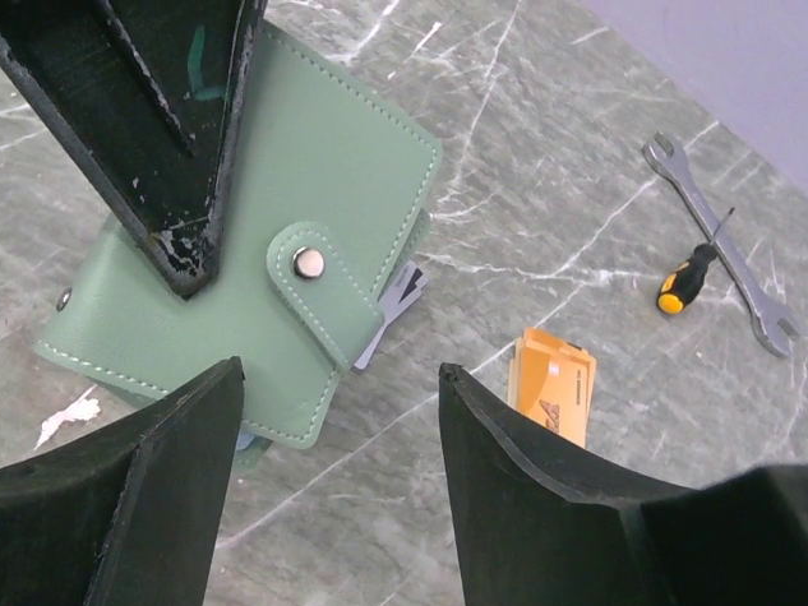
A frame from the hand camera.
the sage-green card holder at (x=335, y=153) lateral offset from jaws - 0.1 cm to the left.
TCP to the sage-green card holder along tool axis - 5.2 cm.
